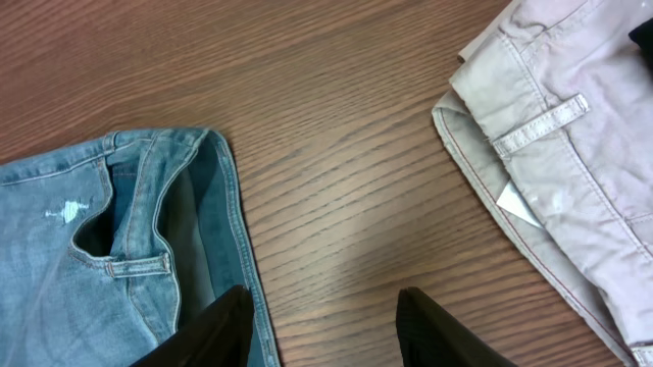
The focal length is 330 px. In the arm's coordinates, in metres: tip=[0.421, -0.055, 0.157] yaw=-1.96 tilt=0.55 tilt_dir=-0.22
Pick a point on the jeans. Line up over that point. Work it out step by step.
Jeans: pixel (126, 249)
Going straight down, the gripper lands at: (345, 251)
Gap right in the image ≈ -0.149 m
Gap up in the image ≈ 0.003 m
Image right, in the arm's axes = (cos(yaw), sin(yaw)) = (cos(-1.96), sin(-1.96)) = (-0.379, -0.925)
Image up, in the arm's axes = (-sin(yaw), cos(yaw)) = (0.925, -0.379)
Move = gap right × image right + gap up × image up = -0.149 × (-0.379, -0.925) + 0.003 × (0.925, -0.379) = (0.059, 0.137) m
Goal = tip + move = (0.421, -0.055) + (0.059, 0.137) = (0.480, 0.082) m
Length of the move = √(0.059² + 0.137²) = 0.149 m
Already lined up (within 0.02 m)? 0.149 ≥ 0.02, so no
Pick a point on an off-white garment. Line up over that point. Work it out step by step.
Off-white garment: pixel (552, 83)
Going straight down, the gripper lands at: (345, 251)
Gap right in the image ≈ 0.125 m
Gap up in the image ≈ 0.106 m
Image right, in the arm's axes = (cos(yaw), sin(yaw)) = (cos(-1.96), sin(-1.96)) = (-0.379, -0.925)
Image up, in the arm's axes = (-sin(yaw), cos(yaw)) = (0.925, -0.379)
Move = gap right × image right + gap up × image up = 0.125 × (-0.379, -0.925) + 0.106 × (0.925, -0.379) = (0.051, -0.156) m
Goal = tip + move = (0.421, -0.055) + (0.051, -0.156) = (0.472, -0.211) m
Length of the move = √(0.051² + (-0.156)²) = 0.164 m
Already lined up (within 0.02 m)? 0.164 ≥ 0.02, so no
